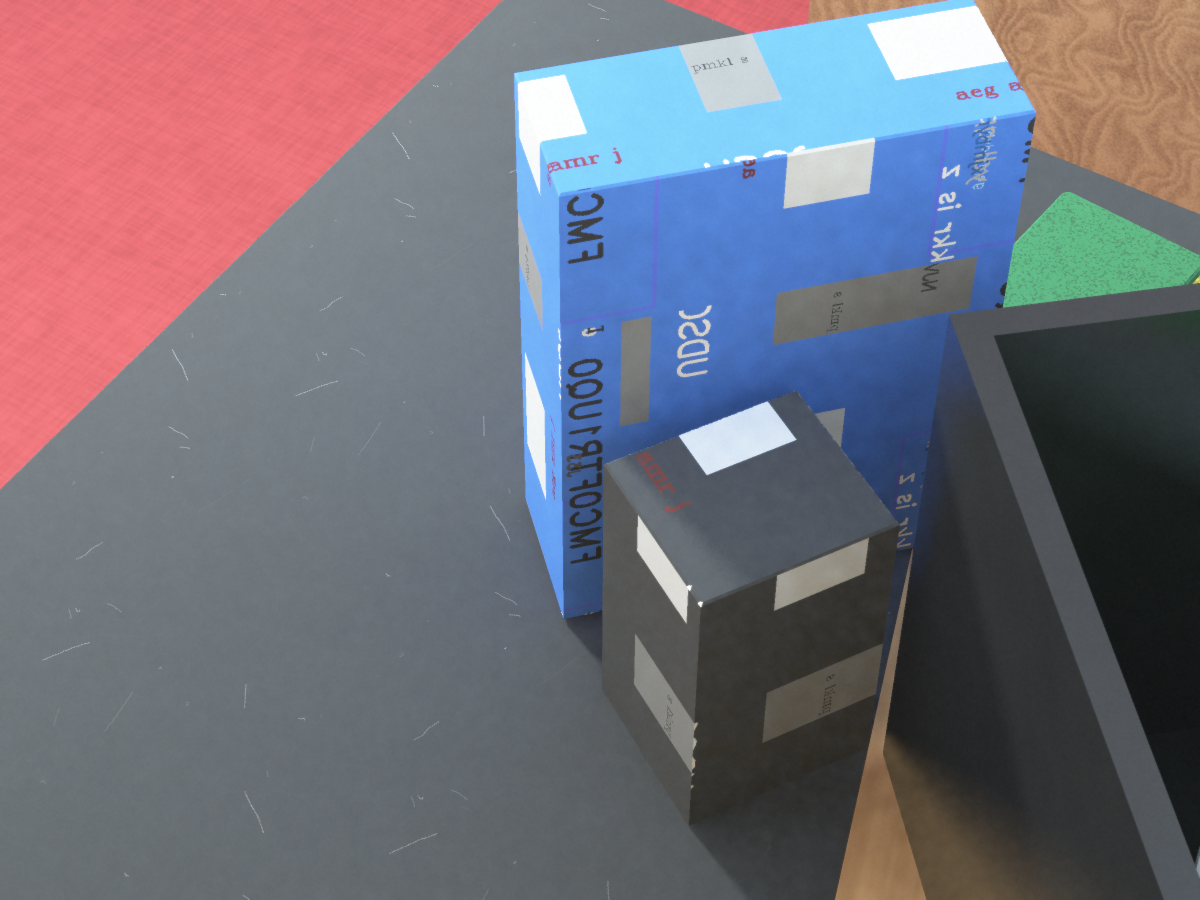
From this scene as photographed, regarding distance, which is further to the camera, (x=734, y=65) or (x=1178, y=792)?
(x=1178, y=792)

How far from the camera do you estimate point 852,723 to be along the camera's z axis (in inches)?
35.02

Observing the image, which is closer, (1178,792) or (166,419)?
(1178,792)

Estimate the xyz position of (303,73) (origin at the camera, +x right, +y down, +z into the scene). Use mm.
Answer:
(-241, -306, 2100)

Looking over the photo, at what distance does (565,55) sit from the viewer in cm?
115.3

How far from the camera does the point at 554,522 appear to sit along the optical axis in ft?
3.016

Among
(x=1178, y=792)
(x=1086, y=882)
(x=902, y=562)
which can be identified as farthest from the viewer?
(x=902, y=562)

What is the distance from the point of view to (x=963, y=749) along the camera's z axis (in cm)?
78.8

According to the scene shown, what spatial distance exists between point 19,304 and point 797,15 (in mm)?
686

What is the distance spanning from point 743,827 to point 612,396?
0.513 ft

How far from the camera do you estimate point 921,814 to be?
85.7 cm

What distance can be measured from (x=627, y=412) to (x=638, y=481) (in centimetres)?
4.7

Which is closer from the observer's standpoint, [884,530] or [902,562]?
[884,530]

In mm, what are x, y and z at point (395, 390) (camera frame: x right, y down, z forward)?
(-81, -23, 1019)

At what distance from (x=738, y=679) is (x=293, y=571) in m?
0.204

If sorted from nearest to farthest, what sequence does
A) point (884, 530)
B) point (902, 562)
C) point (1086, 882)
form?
point (1086, 882) → point (884, 530) → point (902, 562)

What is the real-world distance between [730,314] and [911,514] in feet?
0.476

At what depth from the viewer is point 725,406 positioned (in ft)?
2.878

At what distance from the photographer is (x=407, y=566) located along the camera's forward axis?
960mm

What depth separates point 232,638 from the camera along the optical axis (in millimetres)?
938

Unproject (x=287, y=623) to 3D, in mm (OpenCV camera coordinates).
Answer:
(-114, 63, 943)

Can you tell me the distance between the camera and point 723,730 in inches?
33.52

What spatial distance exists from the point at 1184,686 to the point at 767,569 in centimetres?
17.7
